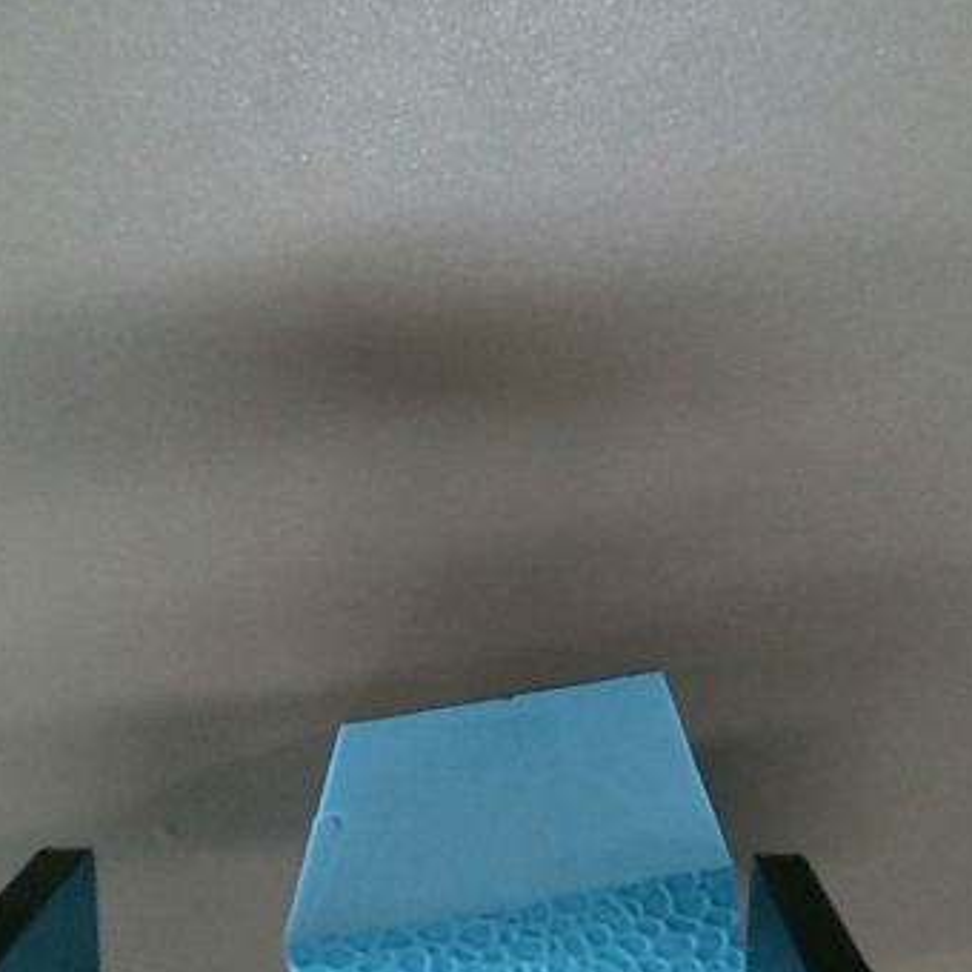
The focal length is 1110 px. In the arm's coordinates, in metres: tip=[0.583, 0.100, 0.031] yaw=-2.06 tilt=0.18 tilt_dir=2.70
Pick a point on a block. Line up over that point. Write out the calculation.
Block: at (516, 904)
Spot straight below the gripper: (425, 877)
Offset right in the picture ≈ 0.013 m
Offset up in the picture ≈ 0.010 m, after correcting for the viewing angle (in raw pixels, the point is below the landing spot)
Picture right, in the arm's axes = (cos(yaw), sin(yaw)) = (cos(-2.06), sin(-2.06)) = (-0.470, -0.883)
Picture up, in the arm's axes = (-sin(yaw), cos(yaw)) = (0.883, -0.470)
Move = offset right · picture right + offset up · picture up = 0.013 · (-0.470, -0.883) + 0.010 · (0.883, -0.470) = (0.003, -0.016) m
New position = tip + move = (0.583, 0.100) + (0.003, -0.016) = (0.586, 0.084) m
Length of the move = √(0.003² + (-0.016)²) = 0.016 m
Lined up already (within 0.02 m)? 0.016 < 0.02, so yes
